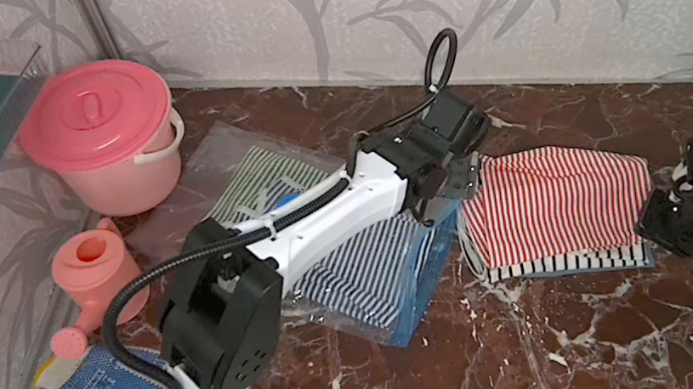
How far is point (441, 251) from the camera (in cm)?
99.9
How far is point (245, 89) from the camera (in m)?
1.23
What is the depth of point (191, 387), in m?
0.54
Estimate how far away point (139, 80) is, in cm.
97.7
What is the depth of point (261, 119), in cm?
117.7
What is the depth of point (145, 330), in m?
0.92
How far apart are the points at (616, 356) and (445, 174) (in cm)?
42.9
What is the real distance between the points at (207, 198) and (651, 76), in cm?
89.6
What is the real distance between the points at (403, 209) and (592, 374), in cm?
43.2
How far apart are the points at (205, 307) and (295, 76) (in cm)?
78.0
